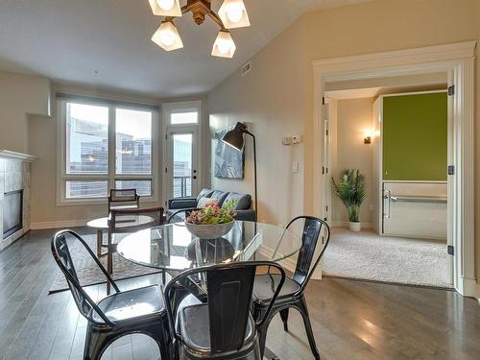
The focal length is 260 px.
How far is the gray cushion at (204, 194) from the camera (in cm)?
479.3
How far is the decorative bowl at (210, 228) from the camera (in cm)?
163.0
